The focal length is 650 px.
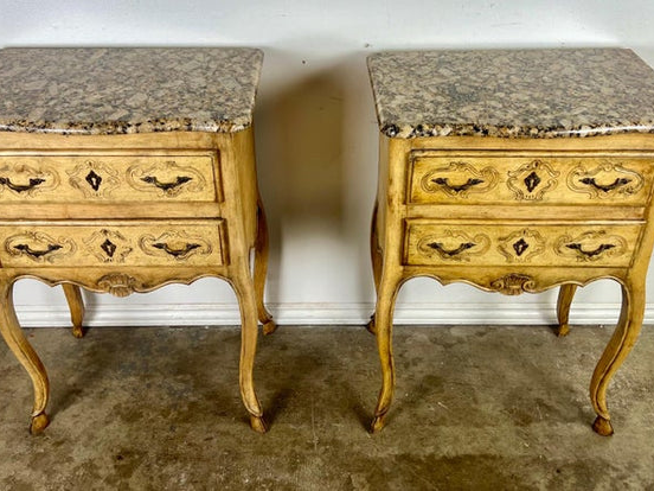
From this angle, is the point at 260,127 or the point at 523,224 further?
the point at 260,127

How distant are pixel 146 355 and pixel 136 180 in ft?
2.90

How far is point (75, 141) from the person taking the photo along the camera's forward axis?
1.35 metres

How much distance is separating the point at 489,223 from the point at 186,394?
1.06 m

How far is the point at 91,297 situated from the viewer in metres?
2.17

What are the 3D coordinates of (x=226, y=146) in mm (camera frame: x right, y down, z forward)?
(-208, -206, 1351)

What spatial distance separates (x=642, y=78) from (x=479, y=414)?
3.25ft

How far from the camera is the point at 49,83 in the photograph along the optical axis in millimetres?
1485

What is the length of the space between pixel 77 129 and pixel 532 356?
60.2 inches

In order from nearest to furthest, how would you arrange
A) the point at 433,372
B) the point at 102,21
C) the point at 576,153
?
the point at 576,153 < the point at 102,21 < the point at 433,372

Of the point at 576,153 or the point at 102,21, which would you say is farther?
the point at 102,21

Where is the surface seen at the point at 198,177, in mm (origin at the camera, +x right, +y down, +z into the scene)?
(-276, -146, 1390)

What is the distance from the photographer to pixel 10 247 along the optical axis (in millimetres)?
1490

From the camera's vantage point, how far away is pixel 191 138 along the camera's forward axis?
4.41 feet

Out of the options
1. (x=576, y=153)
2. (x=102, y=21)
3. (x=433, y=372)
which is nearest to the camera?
(x=576, y=153)

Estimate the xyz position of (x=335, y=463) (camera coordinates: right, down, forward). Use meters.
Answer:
(0.02, 0.58, 1.75)

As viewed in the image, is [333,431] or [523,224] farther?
[333,431]

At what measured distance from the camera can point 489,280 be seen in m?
1.56

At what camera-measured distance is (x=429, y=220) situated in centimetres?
145

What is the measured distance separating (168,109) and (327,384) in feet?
3.33

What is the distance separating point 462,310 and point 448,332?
0.29 feet

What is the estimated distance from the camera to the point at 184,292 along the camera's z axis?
2168 millimetres

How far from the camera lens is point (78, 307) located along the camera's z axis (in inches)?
84.5
